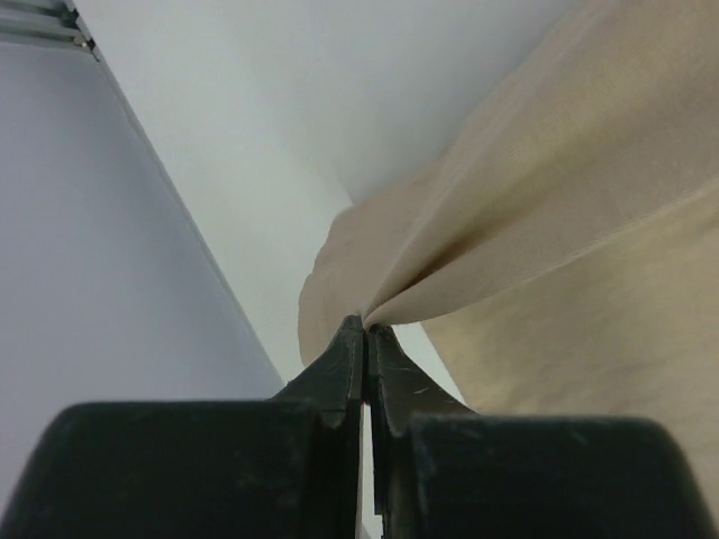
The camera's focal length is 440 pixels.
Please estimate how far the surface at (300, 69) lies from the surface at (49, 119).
0.252 m

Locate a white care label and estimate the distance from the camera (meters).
not in view

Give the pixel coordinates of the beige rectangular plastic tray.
not in this picture

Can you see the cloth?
yes

